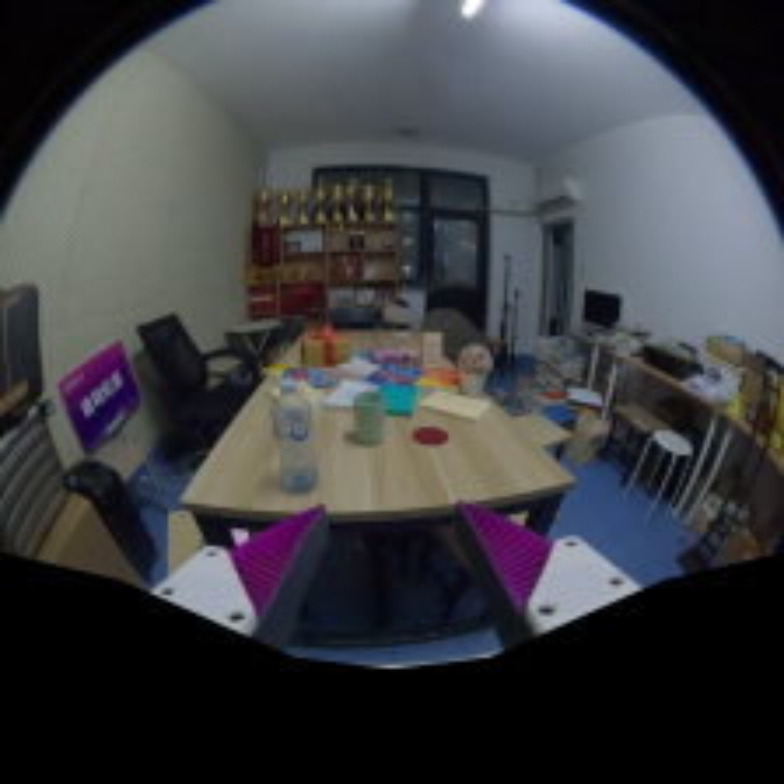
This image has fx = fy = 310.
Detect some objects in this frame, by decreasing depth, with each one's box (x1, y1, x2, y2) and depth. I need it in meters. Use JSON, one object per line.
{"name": "wooden bookshelf", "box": [245, 220, 399, 318], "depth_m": 3.444}
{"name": "black office chair", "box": [329, 304, 378, 329], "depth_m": 2.948}
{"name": "white air conditioner", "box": [536, 178, 581, 210], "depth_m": 2.649}
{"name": "black computer monitor", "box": [581, 290, 623, 329], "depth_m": 2.483}
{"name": "brown paper bag", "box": [564, 413, 609, 466], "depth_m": 1.774}
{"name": "black office chair", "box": [136, 315, 259, 452], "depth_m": 1.399}
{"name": "gold gift box", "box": [301, 332, 354, 368], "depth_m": 1.234}
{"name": "dark red round coaster", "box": [413, 427, 448, 444], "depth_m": 0.764}
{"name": "green cup", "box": [354, 392, 388, 444], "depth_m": 0.674}
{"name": "clear plastic bottle", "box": [273, 378, 318, 494], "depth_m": 0.486}

